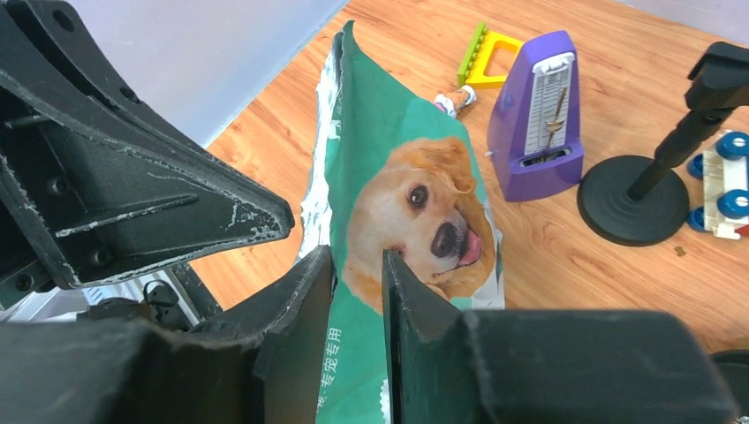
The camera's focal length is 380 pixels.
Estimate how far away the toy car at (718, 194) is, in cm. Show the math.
Real size ~ 9.8 cm
Opposite edges: (718, 140), (718, 236)
Apparent size = 236 - 140 = 96 px
Distance from the camera = focal length * real size / apparent size = 380 * 9.8 / 96 = 38.8 cm
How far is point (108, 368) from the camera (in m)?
0.034
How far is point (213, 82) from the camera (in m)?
0.665
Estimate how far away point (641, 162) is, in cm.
43.7
